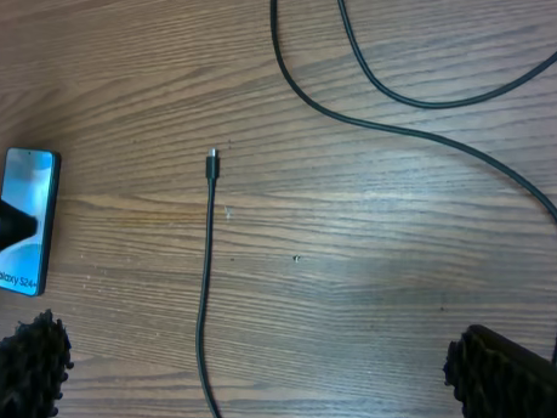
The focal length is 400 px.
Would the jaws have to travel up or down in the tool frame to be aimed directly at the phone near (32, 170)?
down
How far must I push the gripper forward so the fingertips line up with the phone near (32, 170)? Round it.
around 0.32 meters
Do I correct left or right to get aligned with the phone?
left
